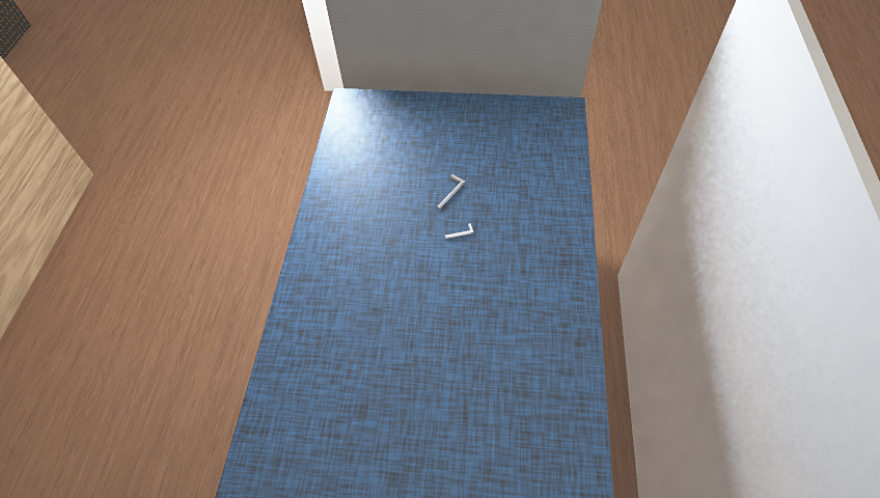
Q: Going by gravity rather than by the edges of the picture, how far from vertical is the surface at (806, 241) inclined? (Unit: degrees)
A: 0°
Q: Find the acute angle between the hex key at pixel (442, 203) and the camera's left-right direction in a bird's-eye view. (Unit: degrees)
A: 53°
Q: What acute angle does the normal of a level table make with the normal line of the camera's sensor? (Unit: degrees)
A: 34°
